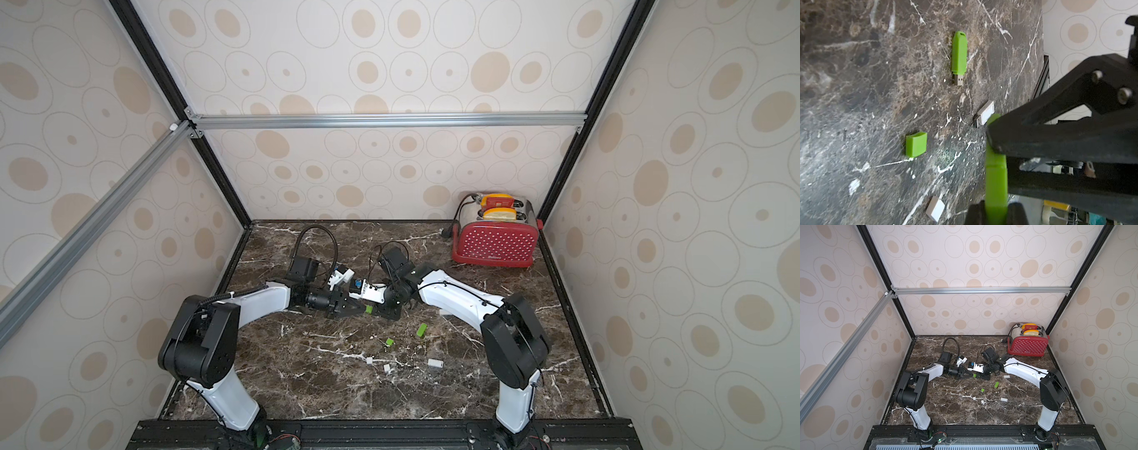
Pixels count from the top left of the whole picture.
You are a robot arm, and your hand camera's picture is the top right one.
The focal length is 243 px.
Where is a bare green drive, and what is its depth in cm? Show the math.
Position in the image: (959, 54)
Edges: (958, 84), (960, 31)
Apparent size = √((960 − 958)² + (84 − 31)²) = 53 px
Real size ≈ 5.5 cm
Depth = focal length × real size ÷ apparent size = 243 × 5.5 ÷ 53 = 25.2 cm
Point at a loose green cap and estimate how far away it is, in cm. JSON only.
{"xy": [916, 149], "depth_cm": 20.6}
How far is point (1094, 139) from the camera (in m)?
0.095
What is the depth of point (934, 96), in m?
0.237
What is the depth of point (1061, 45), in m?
0.769
